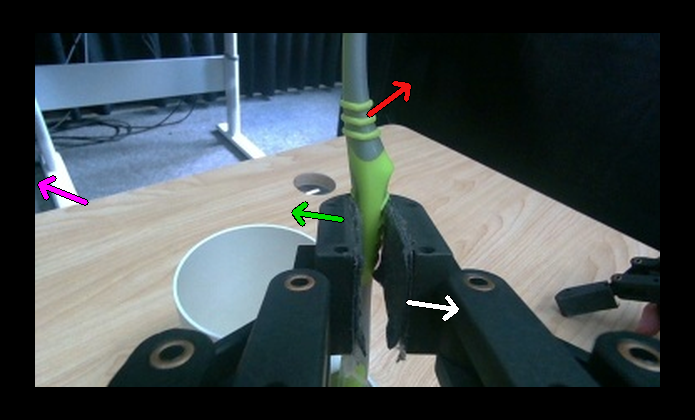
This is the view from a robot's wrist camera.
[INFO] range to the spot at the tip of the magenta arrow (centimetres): 131.7
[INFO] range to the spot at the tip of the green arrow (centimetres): 37.6
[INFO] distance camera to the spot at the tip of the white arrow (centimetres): 6.8
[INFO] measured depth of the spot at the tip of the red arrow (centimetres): 158.3
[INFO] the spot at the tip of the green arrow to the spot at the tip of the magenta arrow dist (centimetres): 145.2
